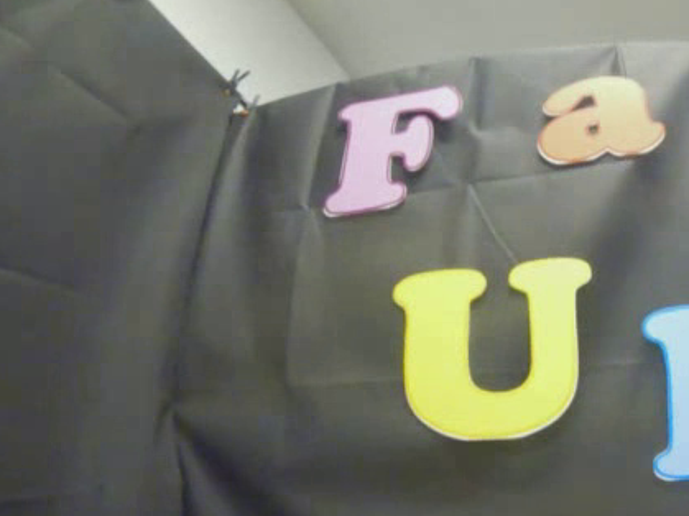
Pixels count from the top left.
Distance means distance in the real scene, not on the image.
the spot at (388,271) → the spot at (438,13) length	212 cm.
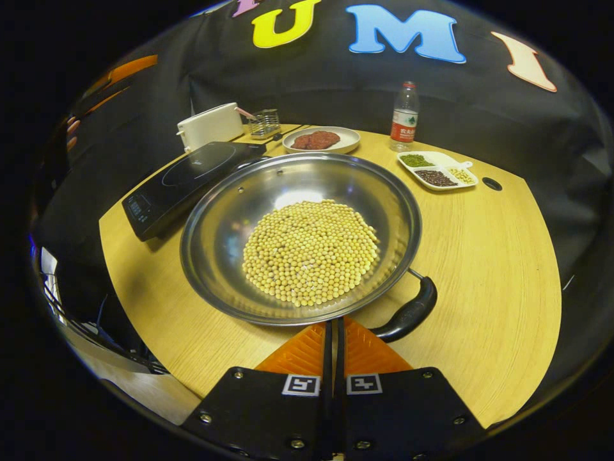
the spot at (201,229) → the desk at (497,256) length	40 cm.
